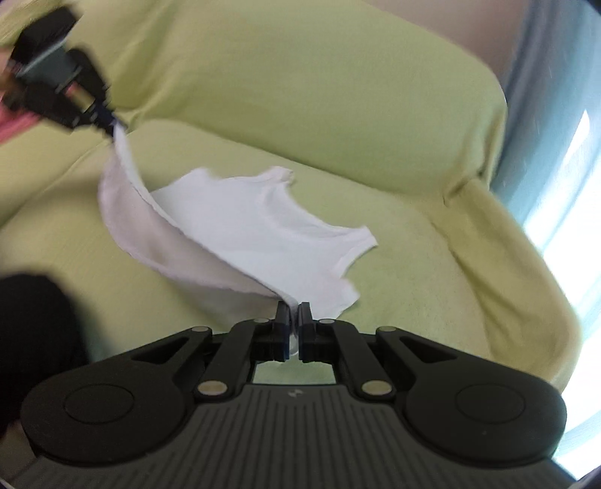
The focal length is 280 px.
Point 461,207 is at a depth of 62.1cm.
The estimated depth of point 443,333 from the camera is 36.8cm.
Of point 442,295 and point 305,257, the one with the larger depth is point 442,295.
